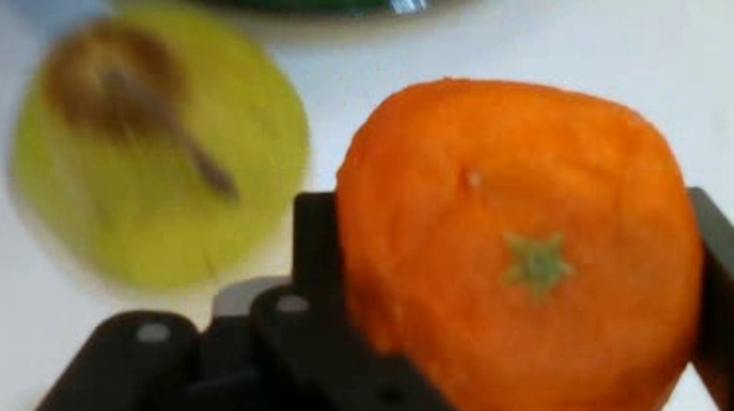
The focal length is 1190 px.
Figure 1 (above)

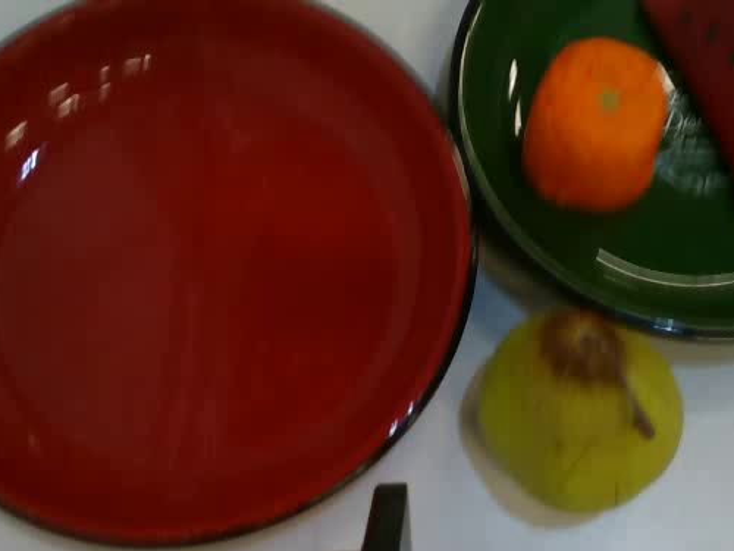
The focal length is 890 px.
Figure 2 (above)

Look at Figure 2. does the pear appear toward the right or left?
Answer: right
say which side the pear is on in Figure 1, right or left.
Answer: left
